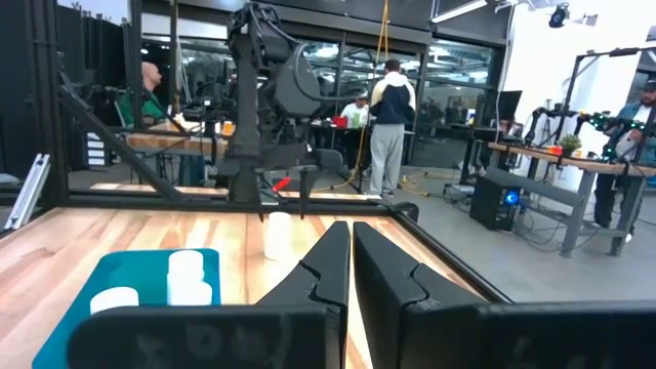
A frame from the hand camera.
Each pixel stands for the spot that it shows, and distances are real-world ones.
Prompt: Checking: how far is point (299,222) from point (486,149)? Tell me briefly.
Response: Just about 3.66 m.

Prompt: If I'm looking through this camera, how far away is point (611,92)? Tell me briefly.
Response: Its depth is about 3.46 m.

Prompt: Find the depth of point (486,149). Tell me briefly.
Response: That's 3.81 m.

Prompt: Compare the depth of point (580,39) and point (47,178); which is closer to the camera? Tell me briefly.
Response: It looks like point (47,178) is nearer.

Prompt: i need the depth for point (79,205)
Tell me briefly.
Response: Approximately 0.67 m.

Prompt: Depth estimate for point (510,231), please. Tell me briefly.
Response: The depth is 3.10 m.

